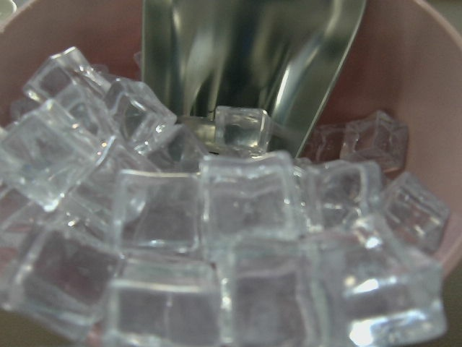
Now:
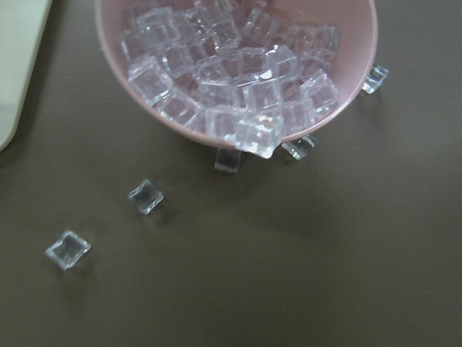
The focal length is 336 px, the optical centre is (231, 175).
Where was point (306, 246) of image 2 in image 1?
out of view
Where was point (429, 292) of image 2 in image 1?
out of view
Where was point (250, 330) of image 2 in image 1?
out of view
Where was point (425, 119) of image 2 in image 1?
out of view
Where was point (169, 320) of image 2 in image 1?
out of view
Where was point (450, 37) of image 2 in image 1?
out of view
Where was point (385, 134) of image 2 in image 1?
out of view
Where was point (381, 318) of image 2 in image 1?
out of view
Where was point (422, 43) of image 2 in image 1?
out of view
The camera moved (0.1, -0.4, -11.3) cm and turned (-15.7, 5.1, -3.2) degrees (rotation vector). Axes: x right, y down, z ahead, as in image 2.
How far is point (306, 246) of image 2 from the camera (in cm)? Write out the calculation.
Match in image 1: out of view, so can't triangulate
Estimated depth: about 30.3 cm
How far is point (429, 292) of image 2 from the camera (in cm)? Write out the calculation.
Match in image 1: out of view, so can't triangulate
Estimated depth: about 30.4 cm
